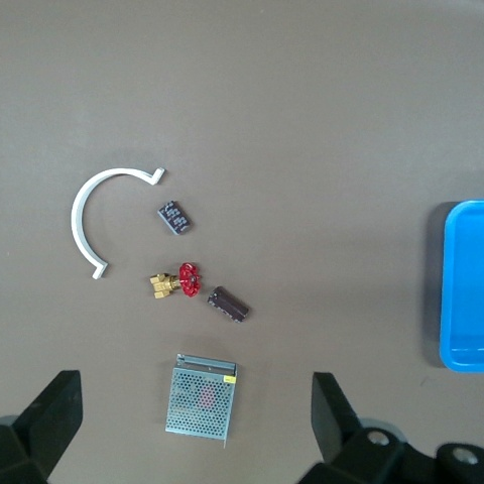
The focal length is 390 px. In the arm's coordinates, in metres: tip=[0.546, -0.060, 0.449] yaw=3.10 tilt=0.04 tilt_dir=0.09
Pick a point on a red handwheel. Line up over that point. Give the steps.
Red handwheel: pixel (190, 277)
Going straight down, the gripper lands at: (225, 258)
Gap right in the image ≈ -0.052 m
Gap up in the image ≈ -0.022 m
Image right, in the arm's axes = (cos(yaw), sin(yaw)) = (cos(3.10), sin(3.10)) = (-0.999, 0.042)
Image up, in the arm's axes = (-sin(yaw), cos(yaw)) = (-0.042, -0.999)
Move = gap right · image right + gap up · image up = -0.052 · (-0.999, 0.042) + (-0.022) · (-0.042, -0.999) = (0.053, 0.020) m
Target = tip + move = (0.546, -0.060) + (0.053, 0.020) = (0.599, -0.040) m
Distance to move = √(0.053² + 0.020²) = 0.057 m
Already lined up (within 0.02 m)? 0.057 ≥ 0.02, so no
